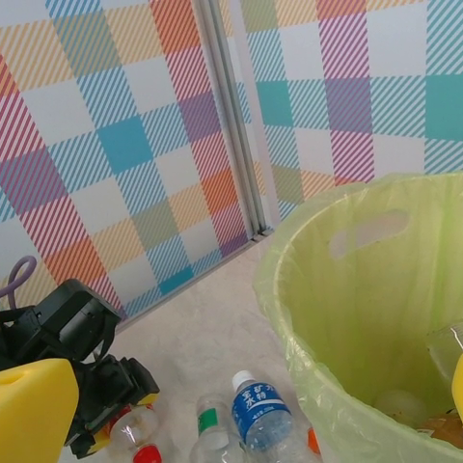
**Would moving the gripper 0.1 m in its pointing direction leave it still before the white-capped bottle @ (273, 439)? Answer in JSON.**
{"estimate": true}

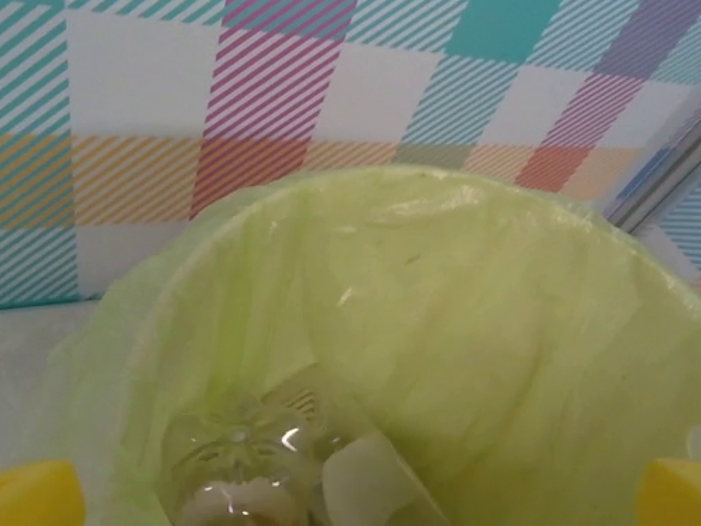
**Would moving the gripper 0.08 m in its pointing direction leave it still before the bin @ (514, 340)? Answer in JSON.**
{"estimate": true}

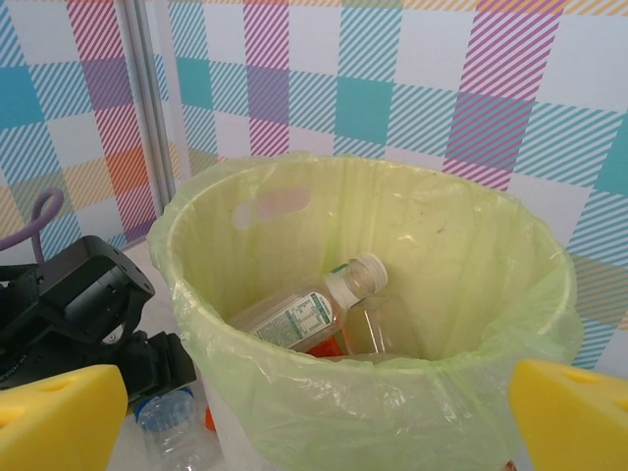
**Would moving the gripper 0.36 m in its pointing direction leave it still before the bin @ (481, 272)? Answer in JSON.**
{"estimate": false}

